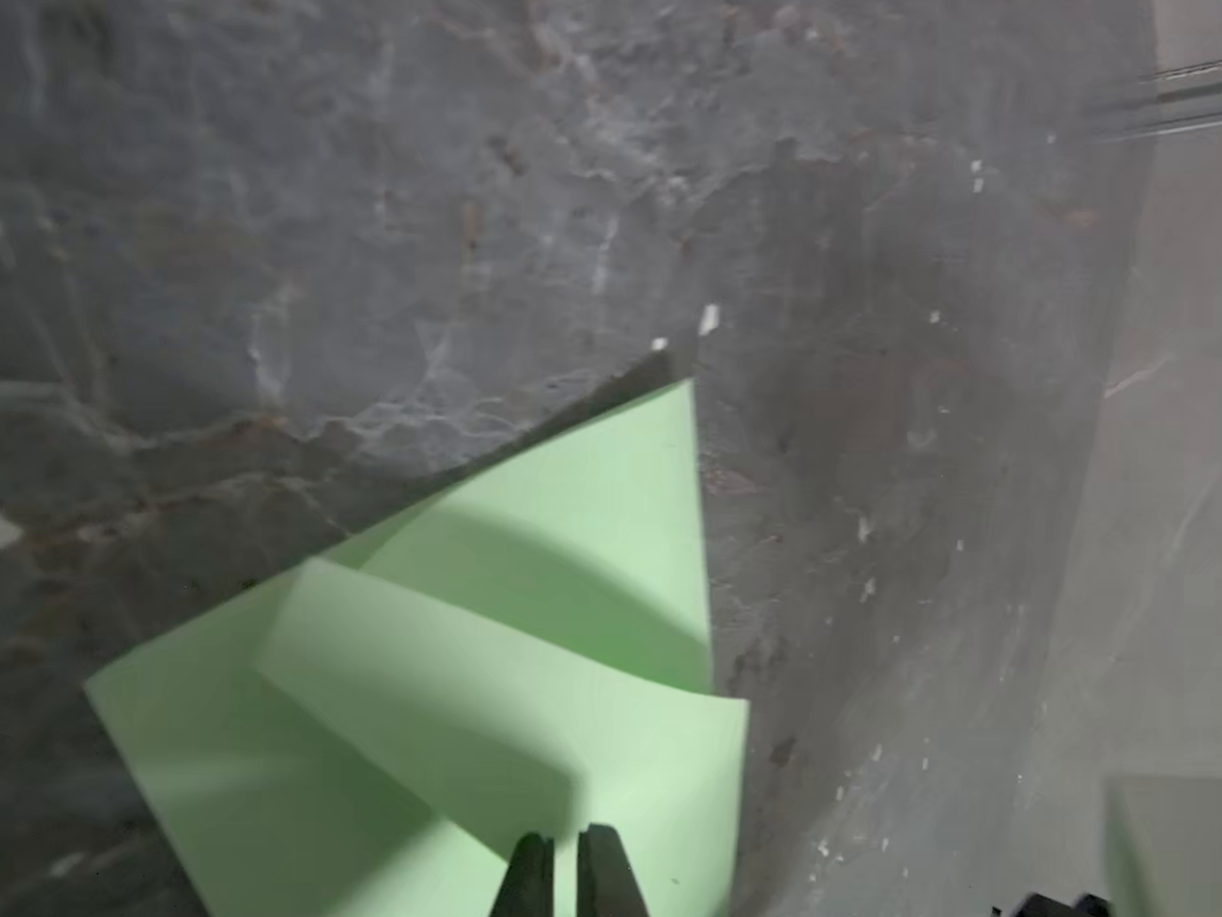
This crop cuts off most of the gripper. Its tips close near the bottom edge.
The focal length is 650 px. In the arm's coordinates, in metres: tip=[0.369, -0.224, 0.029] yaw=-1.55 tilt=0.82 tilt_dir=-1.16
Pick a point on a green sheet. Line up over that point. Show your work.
Green sheet: pixel (444, 694)
Spot straight below the gripper: (494, 827)
Error right in the picture ≈ -0.009 m
Error up in the picture ≈ 0.024 m
Picture right, in the arm's axes = (cos(yaw), sin(yaw)) = (cos(-1.55), sin(-1.55)) = (0.021, -1.000)
Picture up, in the arm's axes = (-sin(yaw), cos(yaw)) = (1.000, 0.021)
Move = error right × picture right + error up × picture up = -0.009 × (0.021, -1.000) + 0.024 × (1.000, 0.021) = (0.024, 0.010) m
New position = tip + move = (0.369, -0.224) + (0.024, 0.010) = (0.393, -0.214) m
Distance to move = √(0.024² + 0.010²) = 0.026 m
Already lined up (within 0.02 m)? 0.026 ≥ 0.02, so no
